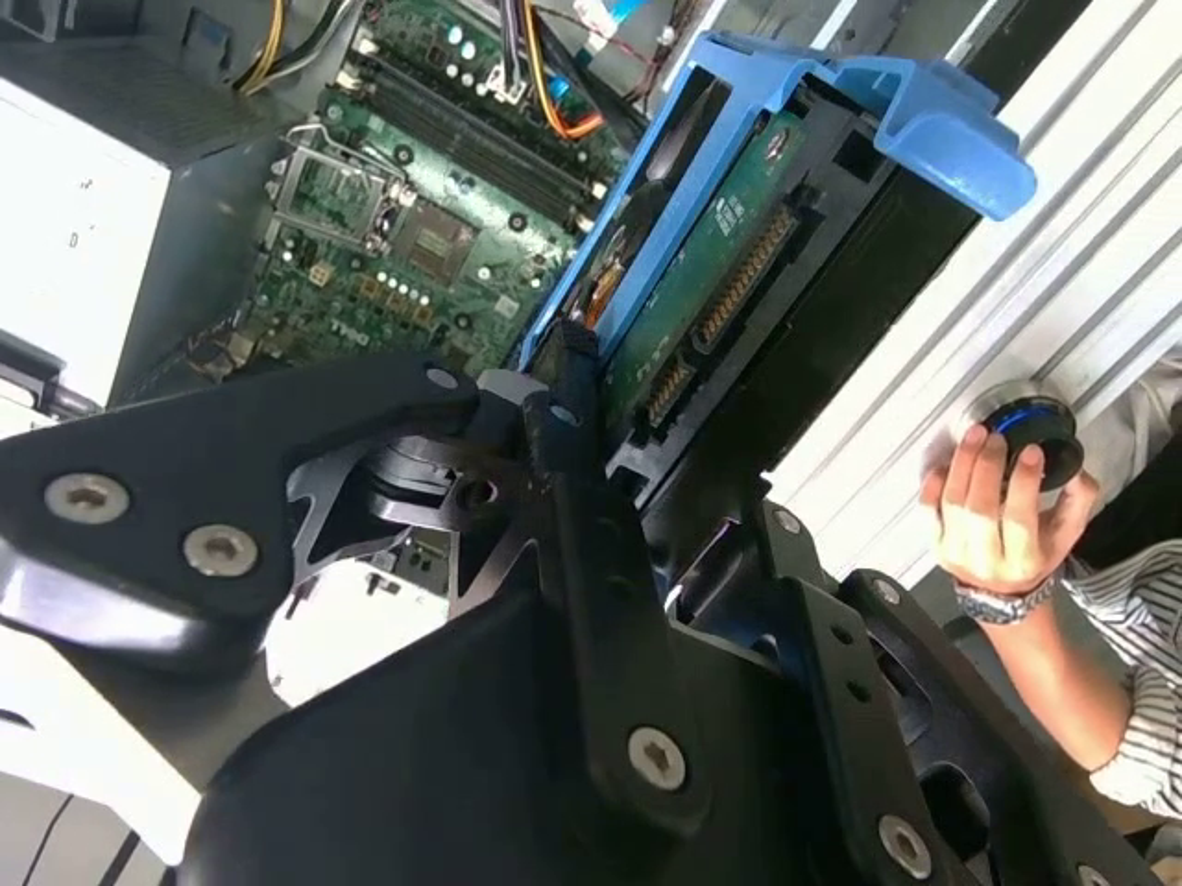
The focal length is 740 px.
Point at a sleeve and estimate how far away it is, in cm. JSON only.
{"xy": [1142, 776], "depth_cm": 64.2}
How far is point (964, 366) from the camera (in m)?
0.49
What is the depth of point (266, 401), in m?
0.09
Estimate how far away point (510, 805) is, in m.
0.06
